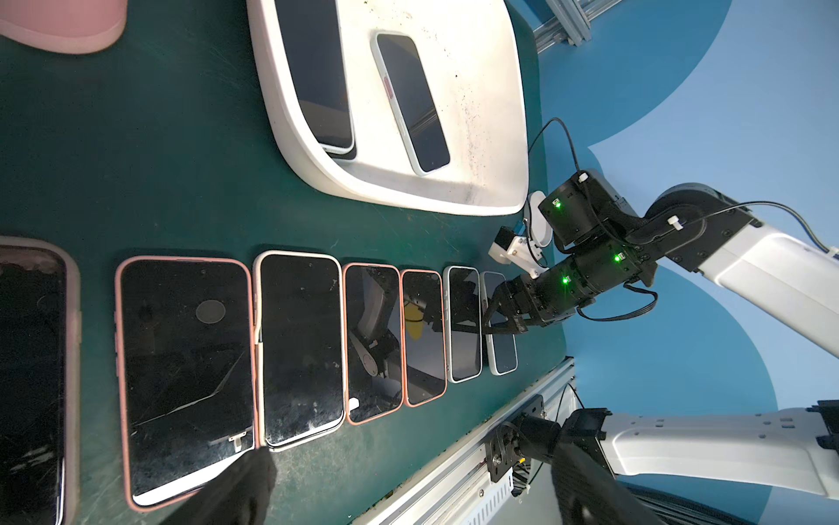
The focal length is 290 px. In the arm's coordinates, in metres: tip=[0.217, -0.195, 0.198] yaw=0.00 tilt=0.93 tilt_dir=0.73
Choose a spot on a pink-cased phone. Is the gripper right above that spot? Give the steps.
Pink-cased phone: pixel (141, 257)
Going straight down, the gripper lands at: (248, 368)
Offset right in the picture ≈ -0.064 m
Offset up in the picture ≈ 0.072 m
Picture right, in the arm's axes = (cos(yaw), sin(yaw)) = (cos(0.00), sin(0.00)) = (1.000, 0.000)
Picture up, in the arm's axes = (-sin(yaw), cos(yaw)) = (0.000, 1.000)
Move = offset right × picture right + offset up × picture up = -0.064 × (1.000, 0.000) + 0.072 × (0.000, 1.000) = (-0.064, 0.072) m
Goal = tip + move = (0.217, -0.195) + (-0.064, 0.072) = (0.153, -0.123) m
Distance to move = √((-0.064)² + 0.072²) = 0.096 m
Lined up (within 0.02 m)? 0.096 ≥ 0.02, so no
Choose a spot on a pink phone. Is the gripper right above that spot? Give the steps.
Pink phone: pixel (424, 376)
Going straight down, the gripper lands at: (248, 368)
Offset right in the picture ≈ 0.193 m
Offset up in the picture ≈ -0.034 m
Picture right, in the arm's axes = (cos(yaw), sin(yaw)) = (cos(0.00), sin(0.00)) = (1.000, 0.000)
Picture up, in the arm's axes = (-sin(yaw), cos(yaw)) = (0.000, 1.000)
Move = offset right × picture right + offset up × picture up = 0.193 × (1.000, 0.000) + (-0.034) × (0.000, 1.000) = (0.193, -0.034) m
Goal = tip + move = (0.217, -0.195) + (0.193, -0.034) = (0.410, -0.229) m
Distance to move = √(0.193² + (-0.034)²) = 0.196 m
Lined up (within 0.02 m)? 0.196 ≥ 0.02, so no
